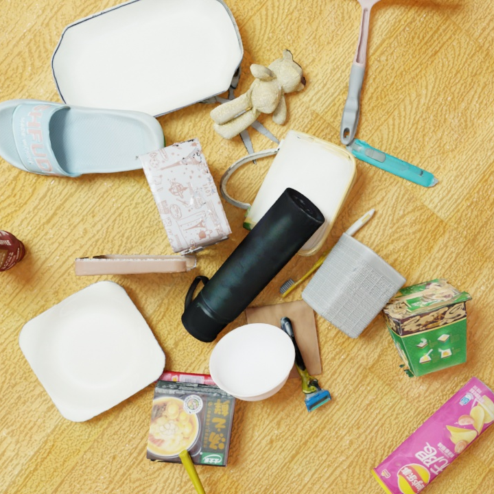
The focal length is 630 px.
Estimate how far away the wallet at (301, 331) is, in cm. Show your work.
Edge pixels: (246, 309), (321, 371)
True size ≈ 14.4 cm
Size in the image = √((321 − 246)² + (371 − 309)²) = 97 px
Depth = focal length × true size ÷ size in the image = 630 × 14.4 ÷ 97 = 93.5 cm
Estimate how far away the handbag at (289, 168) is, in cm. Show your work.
Edge pixels: (228, 167), (335, 221)
True size ≈ 17.3 cm
Size in the image = √((335 − 228)² + (221 − 167)²) = 120 px
Depth = focal length × true size ÷ size in the image = 630 × 17.3 ÷ 120 = 90.8 cm
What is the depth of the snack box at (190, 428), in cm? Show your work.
Edge pixels: (150, 419), (231, 428)
True size ≈ 11.5 cm
Size in the image = √((231 − 150)² + (428 − 419)²) = 81 px
Depth = focal length × true size ÷ size in the image = 630 × 11.5 ÷ 81 = 89.4 cm
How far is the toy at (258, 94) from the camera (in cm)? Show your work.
Edge pixels: (291, 52), (220, 135)
True size ≈ 15.6 cm
Size in the image = √((291 − 220)² + (135 − 52)²) = 109 px
Depth = focal length × true size ÷ size in the image = 630 × 15.6 ÷ 109 = 90.2 cm
